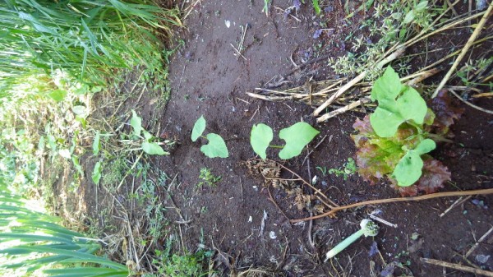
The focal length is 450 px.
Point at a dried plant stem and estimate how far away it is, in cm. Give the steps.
Location: (357, 80)
Edges: (313, 113), (404, 48)
Apparent span = √((404 - 313)² + (113 - 48)²) = 112 px
Physical span ≈ 18.0 cm
Distance = focal length × physical span / apparent span = 450 × 18.0 / 112 = 72.3 cm
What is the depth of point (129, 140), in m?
1.113
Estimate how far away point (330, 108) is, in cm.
80.5
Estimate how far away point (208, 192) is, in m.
0.954
